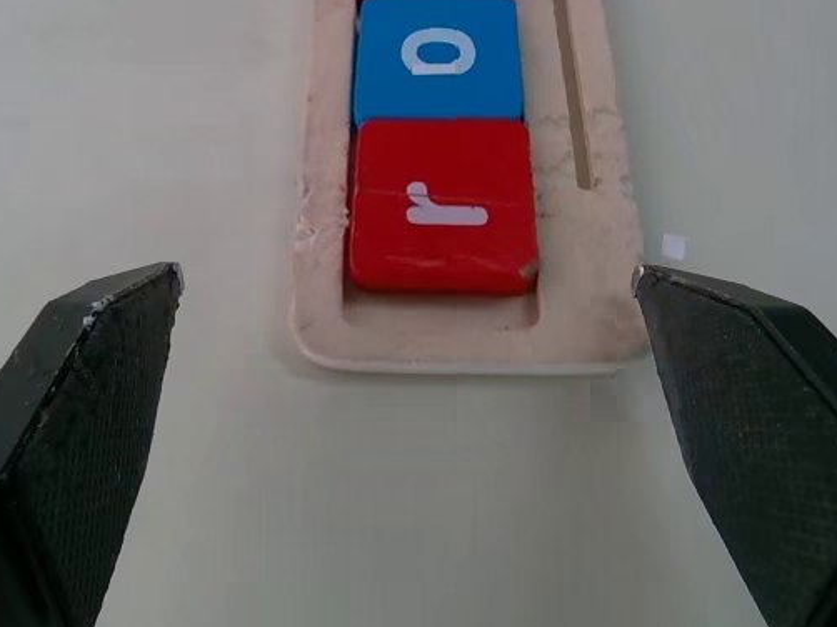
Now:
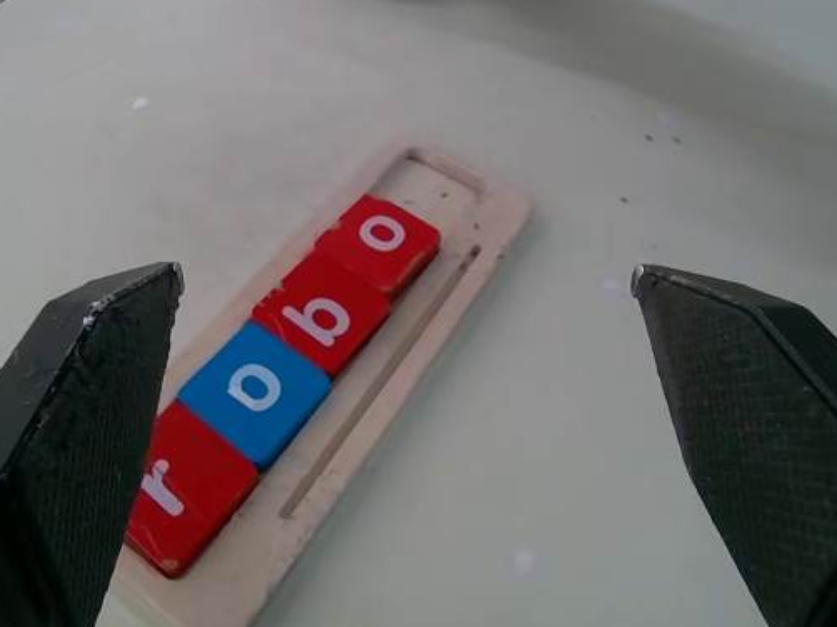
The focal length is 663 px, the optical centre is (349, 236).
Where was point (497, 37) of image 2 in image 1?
out of view
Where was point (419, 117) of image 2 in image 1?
out of view
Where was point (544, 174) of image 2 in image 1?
out of view
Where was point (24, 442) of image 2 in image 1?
on the gripper
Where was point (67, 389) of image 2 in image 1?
on the gripper
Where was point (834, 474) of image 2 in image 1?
on the gripper
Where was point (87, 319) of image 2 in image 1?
on the gripper
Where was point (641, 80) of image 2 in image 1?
out of view
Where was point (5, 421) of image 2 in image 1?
on the gripper
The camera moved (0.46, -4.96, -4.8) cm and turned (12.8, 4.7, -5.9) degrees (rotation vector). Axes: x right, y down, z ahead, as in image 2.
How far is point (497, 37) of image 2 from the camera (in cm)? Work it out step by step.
In image 1: out of view, so can't triangulate
Depth ≈ 30.3 cm
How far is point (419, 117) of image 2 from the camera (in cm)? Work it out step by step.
In image 1: out of view, so can't triangulate
Depth ≈ 26.8 cm
